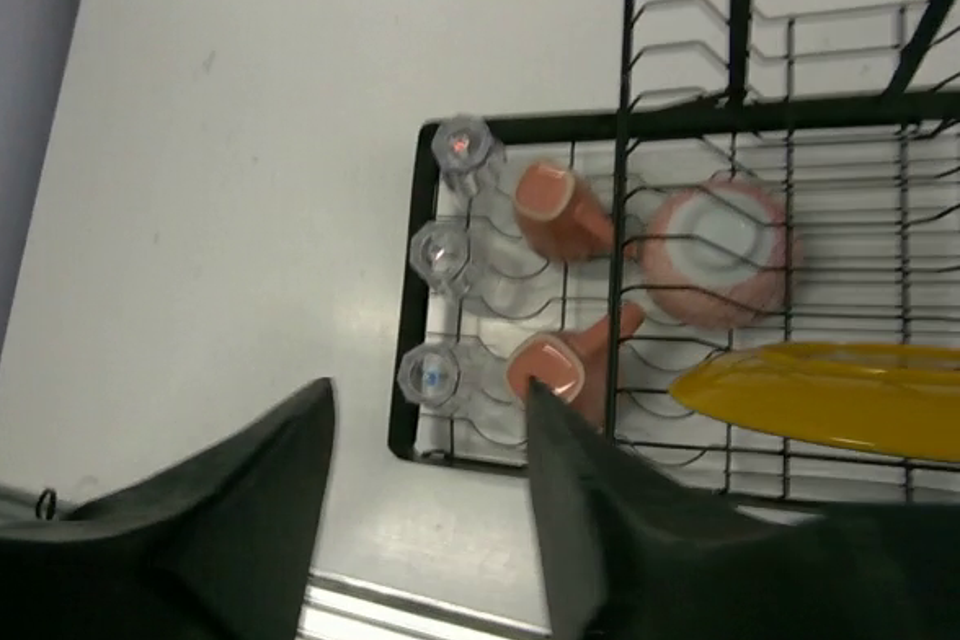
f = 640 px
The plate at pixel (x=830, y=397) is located 5 in from the end effector's fingertips.
